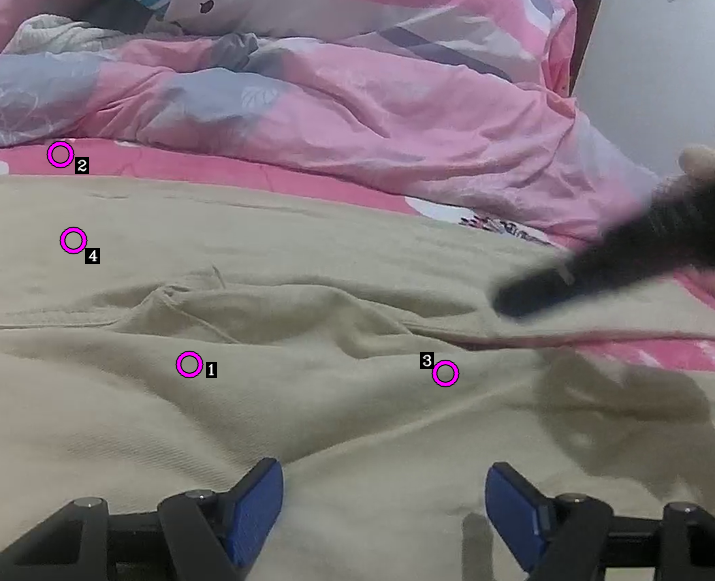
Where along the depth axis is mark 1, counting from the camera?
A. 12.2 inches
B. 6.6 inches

B

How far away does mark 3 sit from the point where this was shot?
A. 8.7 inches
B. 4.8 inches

A

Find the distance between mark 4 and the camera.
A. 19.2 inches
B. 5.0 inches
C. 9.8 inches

C

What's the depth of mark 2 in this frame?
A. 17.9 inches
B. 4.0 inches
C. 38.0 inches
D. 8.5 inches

A

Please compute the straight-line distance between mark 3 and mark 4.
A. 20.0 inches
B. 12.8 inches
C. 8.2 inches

C

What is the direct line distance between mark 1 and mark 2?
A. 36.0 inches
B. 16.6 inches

B

